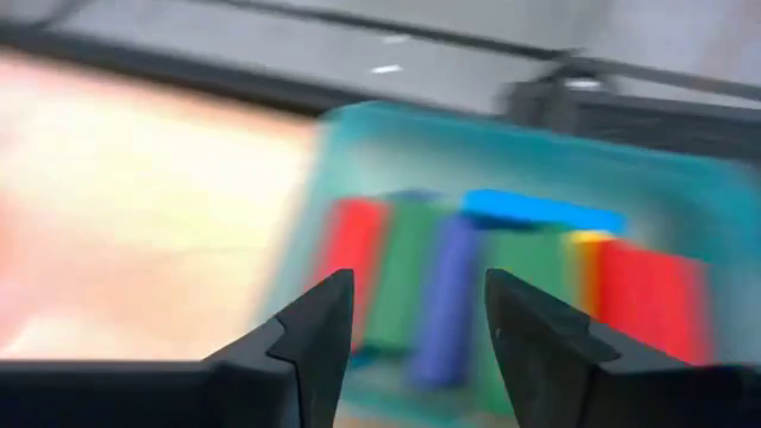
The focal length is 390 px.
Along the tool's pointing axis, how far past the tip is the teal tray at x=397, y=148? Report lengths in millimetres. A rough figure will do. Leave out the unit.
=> 100
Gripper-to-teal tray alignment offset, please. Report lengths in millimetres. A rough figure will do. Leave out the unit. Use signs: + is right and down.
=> [-3, -19]
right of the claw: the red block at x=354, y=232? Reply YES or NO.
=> NO
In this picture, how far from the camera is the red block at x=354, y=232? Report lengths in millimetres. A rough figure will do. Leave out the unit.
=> 188
